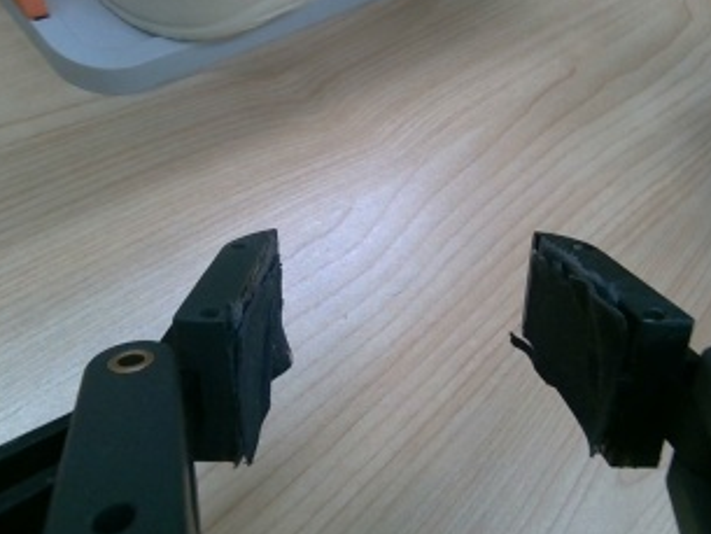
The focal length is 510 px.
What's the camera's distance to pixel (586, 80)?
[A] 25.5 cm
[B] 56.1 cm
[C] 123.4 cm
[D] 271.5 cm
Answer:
A
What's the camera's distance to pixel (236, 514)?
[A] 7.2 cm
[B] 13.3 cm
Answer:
B
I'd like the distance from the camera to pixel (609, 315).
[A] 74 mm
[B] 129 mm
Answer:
A
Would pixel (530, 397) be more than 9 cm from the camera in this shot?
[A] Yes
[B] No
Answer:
A
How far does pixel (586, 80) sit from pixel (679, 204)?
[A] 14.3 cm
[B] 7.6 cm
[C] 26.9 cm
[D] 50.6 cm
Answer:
B
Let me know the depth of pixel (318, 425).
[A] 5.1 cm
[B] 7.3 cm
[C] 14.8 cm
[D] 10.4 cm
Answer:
C
